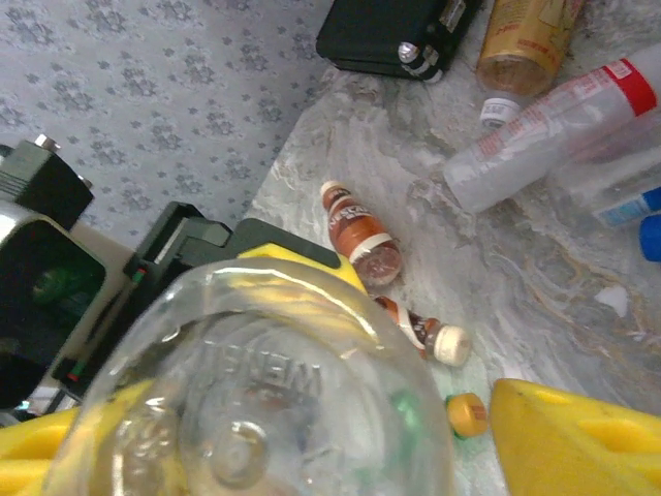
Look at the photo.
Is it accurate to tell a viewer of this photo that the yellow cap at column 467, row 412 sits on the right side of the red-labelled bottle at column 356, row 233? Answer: yes
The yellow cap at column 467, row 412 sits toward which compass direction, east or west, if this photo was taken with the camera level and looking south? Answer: west
